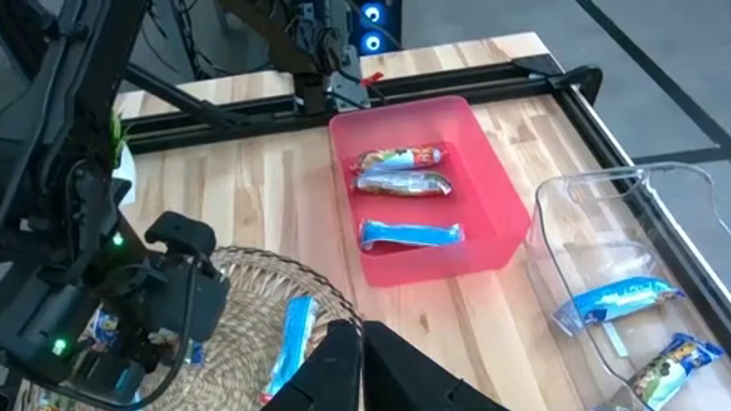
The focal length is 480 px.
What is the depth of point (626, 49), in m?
2.279
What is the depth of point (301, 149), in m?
0.720
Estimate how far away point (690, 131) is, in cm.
188.4
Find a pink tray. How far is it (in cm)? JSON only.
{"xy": [435, 120], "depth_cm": 67.6}
